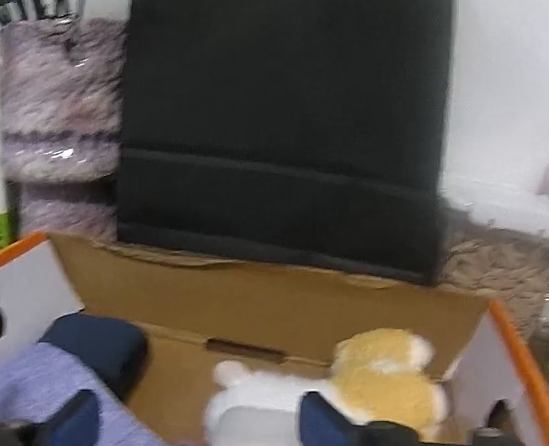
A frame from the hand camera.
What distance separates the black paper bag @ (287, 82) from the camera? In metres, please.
The depth is 0.355 m.
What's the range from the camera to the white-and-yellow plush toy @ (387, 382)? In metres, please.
Close to 0.226 m.
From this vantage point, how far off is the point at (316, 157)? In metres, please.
I'd estimate 0.362 m.
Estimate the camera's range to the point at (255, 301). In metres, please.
About 0.332 m.
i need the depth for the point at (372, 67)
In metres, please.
Somewhere near 0.333 m.
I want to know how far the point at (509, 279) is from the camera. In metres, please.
0.352 m from the camera.
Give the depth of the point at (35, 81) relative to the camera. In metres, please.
The point at (35, 81) sits about 0.370 m away.
